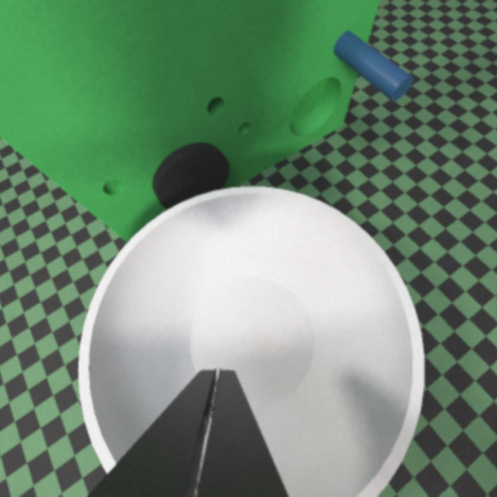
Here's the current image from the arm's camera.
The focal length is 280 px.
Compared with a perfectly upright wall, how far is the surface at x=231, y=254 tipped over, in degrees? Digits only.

55

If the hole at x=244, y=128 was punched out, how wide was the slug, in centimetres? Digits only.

0.9

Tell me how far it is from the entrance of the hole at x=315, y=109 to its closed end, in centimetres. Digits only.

1.6

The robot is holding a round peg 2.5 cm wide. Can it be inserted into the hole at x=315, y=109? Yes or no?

yes

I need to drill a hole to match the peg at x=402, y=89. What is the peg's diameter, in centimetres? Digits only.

1.4

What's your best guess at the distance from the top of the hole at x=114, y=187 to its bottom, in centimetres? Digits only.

0.5

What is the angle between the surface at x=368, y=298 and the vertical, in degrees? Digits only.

31

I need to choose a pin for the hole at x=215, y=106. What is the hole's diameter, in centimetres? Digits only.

1.1

